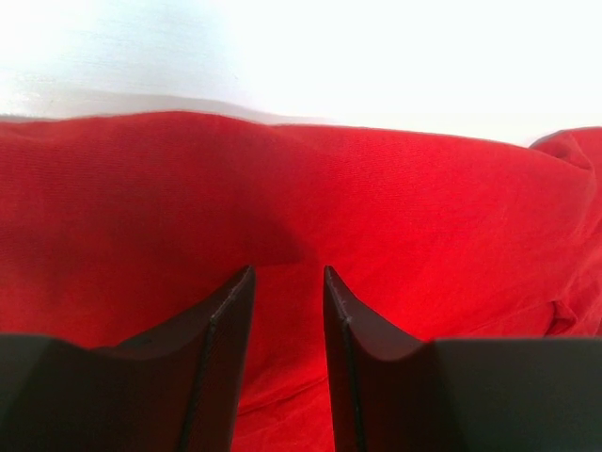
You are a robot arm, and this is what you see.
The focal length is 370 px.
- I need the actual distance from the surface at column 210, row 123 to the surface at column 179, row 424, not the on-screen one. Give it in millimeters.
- 86 mm.
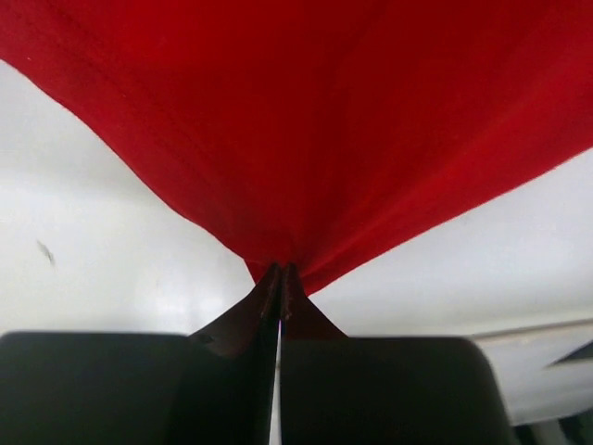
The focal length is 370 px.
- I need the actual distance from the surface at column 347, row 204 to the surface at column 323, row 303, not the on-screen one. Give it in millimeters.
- 102 mm.
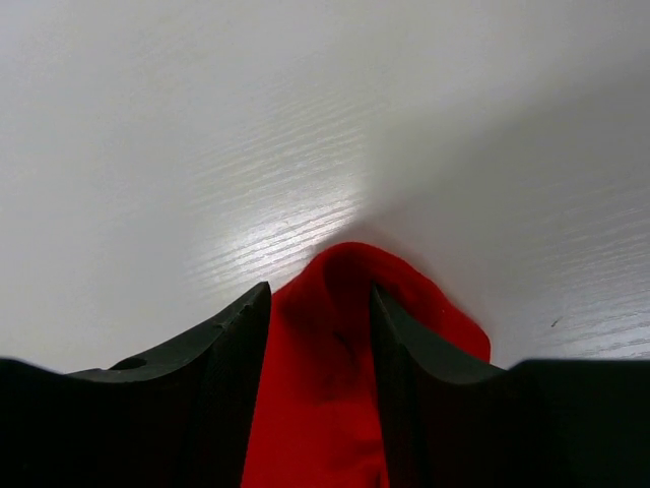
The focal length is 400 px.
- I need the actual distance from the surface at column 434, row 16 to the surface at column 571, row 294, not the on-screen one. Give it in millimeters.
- 108 mm.
